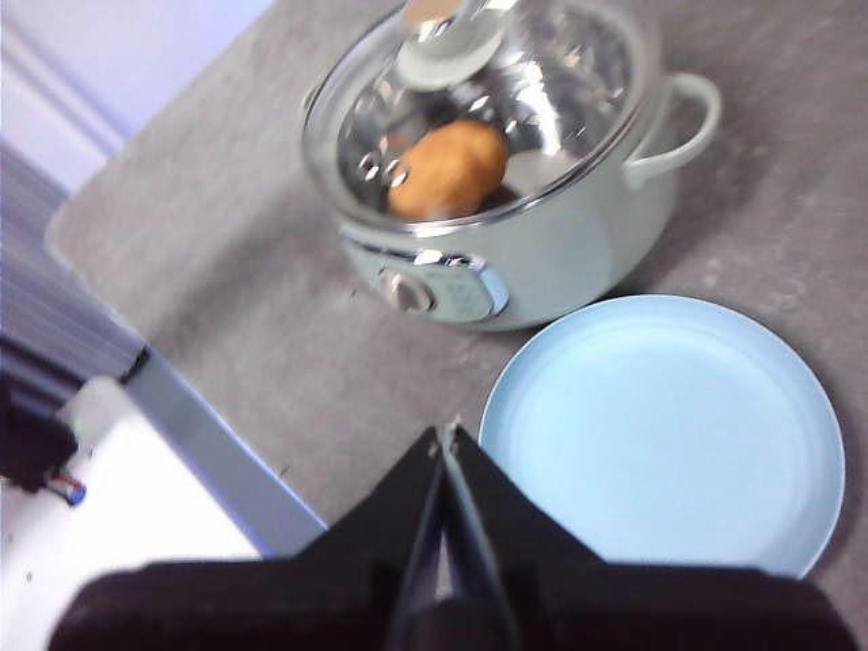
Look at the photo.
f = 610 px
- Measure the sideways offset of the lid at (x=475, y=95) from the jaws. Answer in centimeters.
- Best guess: 2.5 cm to the right.
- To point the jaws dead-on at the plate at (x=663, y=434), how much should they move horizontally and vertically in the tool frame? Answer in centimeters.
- You'd move 13.5 cm to the right and 12.8 cm down.
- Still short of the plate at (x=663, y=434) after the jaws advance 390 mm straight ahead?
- No.
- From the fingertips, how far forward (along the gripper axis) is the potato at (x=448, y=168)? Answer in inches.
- 12.3 in forward.
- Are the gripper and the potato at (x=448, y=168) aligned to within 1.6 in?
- Yes.
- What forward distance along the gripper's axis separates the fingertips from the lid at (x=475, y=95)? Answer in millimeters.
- About 398 mm along the axis.
